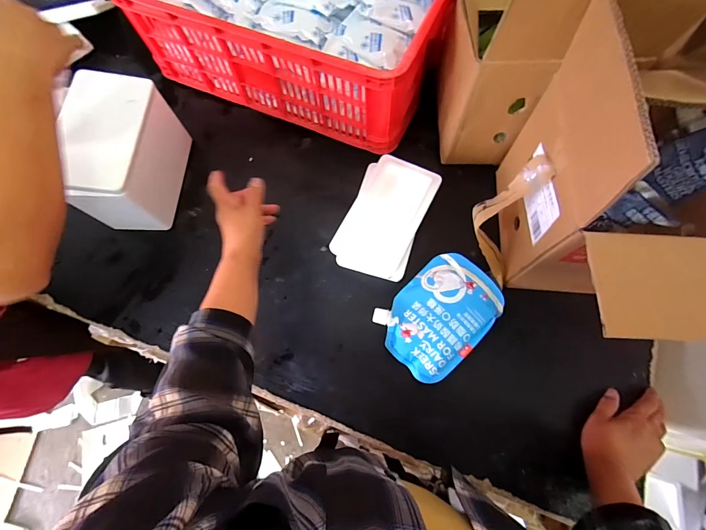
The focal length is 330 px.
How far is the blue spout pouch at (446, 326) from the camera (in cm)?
56.6
